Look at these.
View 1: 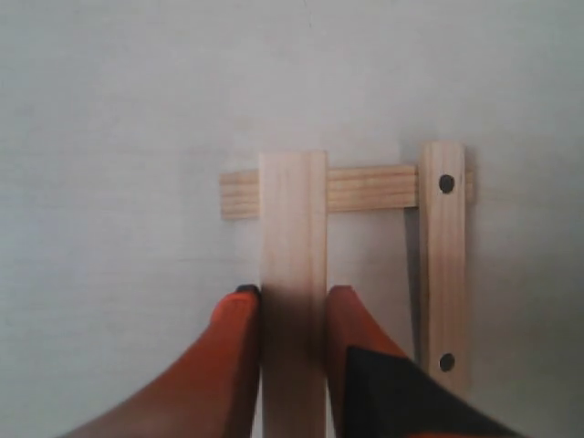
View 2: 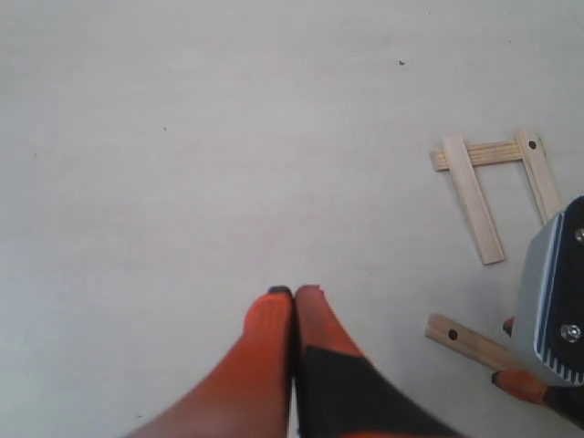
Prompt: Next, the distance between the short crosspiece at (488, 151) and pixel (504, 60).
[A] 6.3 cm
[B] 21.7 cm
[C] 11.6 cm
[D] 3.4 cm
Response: [C] 11.6 cm

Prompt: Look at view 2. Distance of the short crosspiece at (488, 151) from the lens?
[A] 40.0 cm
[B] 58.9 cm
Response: [A] 40.0 cm

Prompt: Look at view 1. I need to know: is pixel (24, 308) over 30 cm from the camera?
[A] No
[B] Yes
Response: [A] No

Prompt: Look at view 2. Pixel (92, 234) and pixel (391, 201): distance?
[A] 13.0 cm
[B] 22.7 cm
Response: [B] 22.7 cm

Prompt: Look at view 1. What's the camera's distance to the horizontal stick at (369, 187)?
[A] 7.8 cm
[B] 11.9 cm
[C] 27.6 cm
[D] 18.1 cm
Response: [D] 18.1 cm

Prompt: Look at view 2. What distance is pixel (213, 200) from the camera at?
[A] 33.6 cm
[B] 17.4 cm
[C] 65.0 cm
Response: [A] 33.6 cm

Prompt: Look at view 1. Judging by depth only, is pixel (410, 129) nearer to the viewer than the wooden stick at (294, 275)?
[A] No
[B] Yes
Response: [A] No

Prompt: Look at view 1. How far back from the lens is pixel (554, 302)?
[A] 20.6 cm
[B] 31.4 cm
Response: [A] 20.6 cm

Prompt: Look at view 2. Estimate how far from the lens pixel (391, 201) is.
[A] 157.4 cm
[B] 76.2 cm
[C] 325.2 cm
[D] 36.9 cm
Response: [D] 36.9 cm

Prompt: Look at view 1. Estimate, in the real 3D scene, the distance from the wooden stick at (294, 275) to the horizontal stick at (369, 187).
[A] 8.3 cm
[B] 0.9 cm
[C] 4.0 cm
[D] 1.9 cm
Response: [A] 8.3 cm

